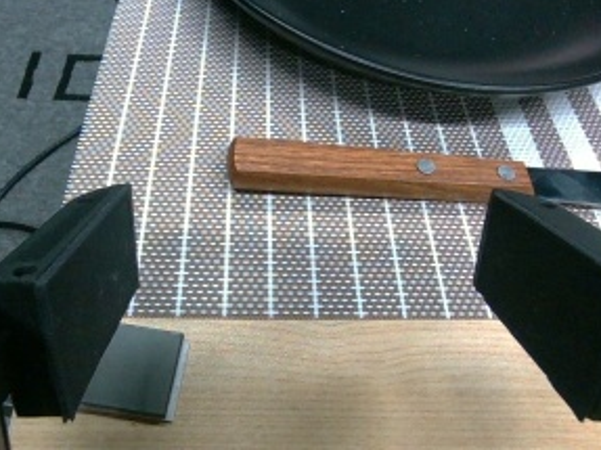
The breadth of the knife handle @ <285, 166> is about 1.5 cm.
Tip to tip, the knife handle @ <285, 166> measures about 9.8 cm.
The knife handle @ <285, 166> and the plate @ <461, 19> differ in depth, and the closer of them is the knife handle.
The actual distance between the plate @ <461, 19> and the knife handle @ <285, 166> is close to 11.8 cm.
